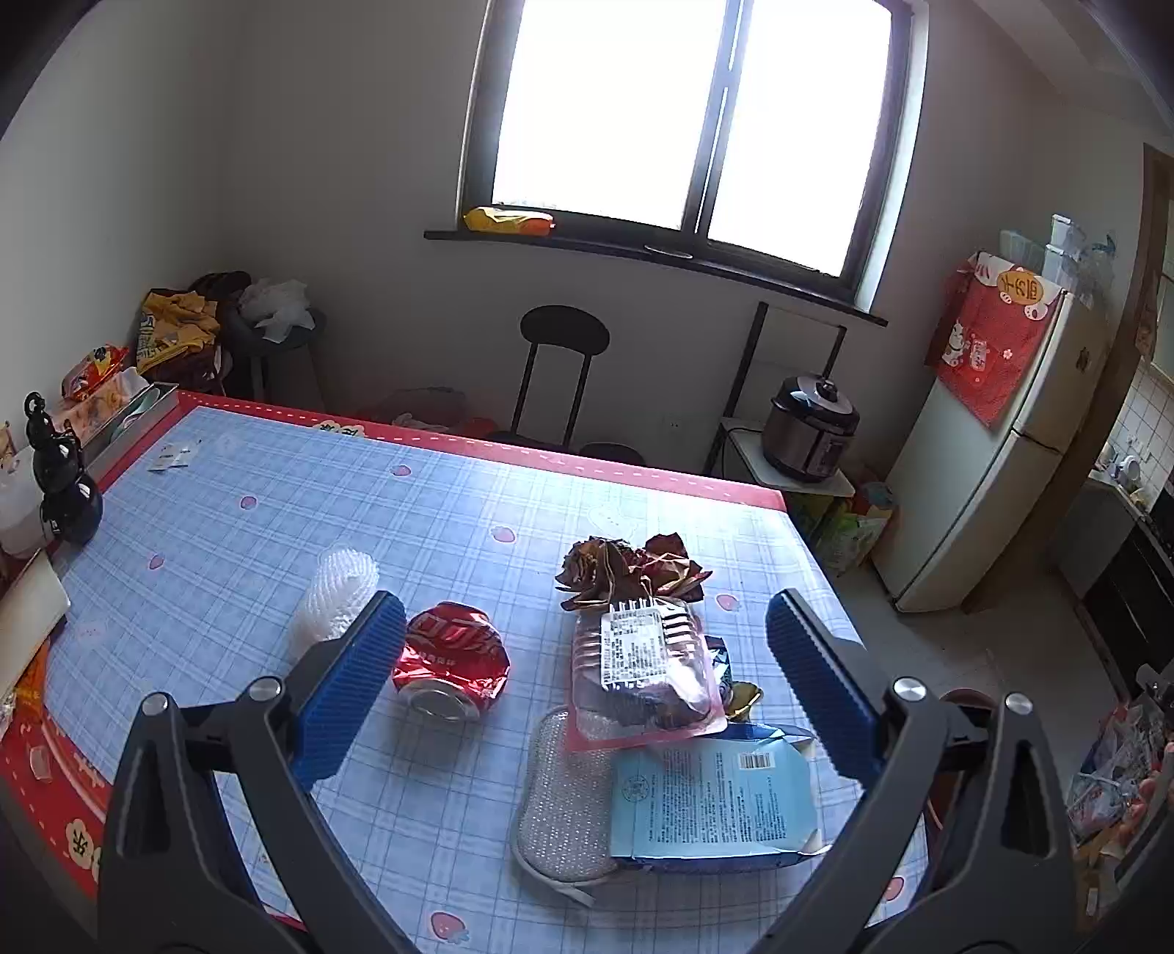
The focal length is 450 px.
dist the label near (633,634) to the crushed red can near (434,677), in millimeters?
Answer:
Best guess: 170 mm.
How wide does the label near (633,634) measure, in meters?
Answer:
I'd put it at 0.049 m.
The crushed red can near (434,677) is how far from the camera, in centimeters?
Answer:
Looks like 32.9 cm.
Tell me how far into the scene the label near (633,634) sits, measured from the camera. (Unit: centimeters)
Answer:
The depth is 35.5 cm.
